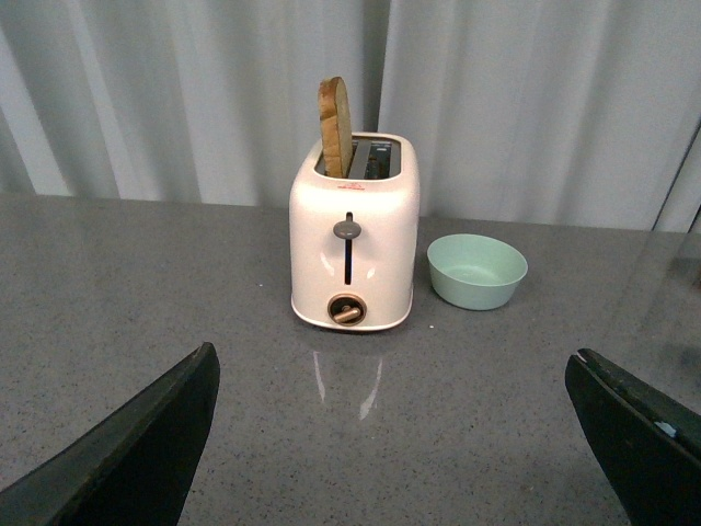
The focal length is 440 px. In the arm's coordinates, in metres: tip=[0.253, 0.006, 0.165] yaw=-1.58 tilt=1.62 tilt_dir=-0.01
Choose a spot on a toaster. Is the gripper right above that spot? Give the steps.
Toaster: pixel (354, 225)
Spot straight below the gripper: below the picture
Gap right in the picture: about -0.003 m
Gap up in the picture: about 0.278 m
Picture right, in the arm's axes = (cos(yaw), sin(yaw)) = (cos(-1.58), sin(-1.58)) = (-0.009, -1.000)
Picture up, in the arm's axes = (-sin(yaw), cos(yaw)) = (1.000, -0.009)
Move = gap right * picture right + gap up * picture up = -0.003 * (-0.009, -1.000) + 0.278 * (1.000, -0.009) = (0.278, 0.000) m
Target = tip + move = (0.253, 0.006) + (0.278, 0.000) = (0.531, 0.006) m
Distance to move = sqrt(0.278^2 + 0.000^2) = 0.278 m
Lined up (within 0.02 m)? 0.278 >= 0.02, so no
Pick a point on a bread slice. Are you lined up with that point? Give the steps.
Bread slice: pixel (334, 114)
Spot straight below the gripper: below the picture
Gap right in the picture: about -0.023 m
Gap up in the picture: about 0.370 m
Picture right, in the arm's axes = (cos(yaw), sin(yaw)) = (cos(-1.58), sin(-1.58)) = (-0.009, -1.000)
Picture up, in the arm's axes = (-sin(yaw), cos(yaw)) = (1.000, -0.009)
Move = gap right * picture right + gap up * picture up = -0.023 * (-0.009, -1.000) + 0.370 * (1.000, -0.009) = (0.370, 0.020) m
Target = tip + move = (0.253, 0.006) + (0.370, 0.020) = (0.623, 0.026) m
Distance to move = sqrt(0.370^2 + 0.020^2) = 0.371 m
Lined up (within 0.02 m)? 0.371 >= 0.02, so no
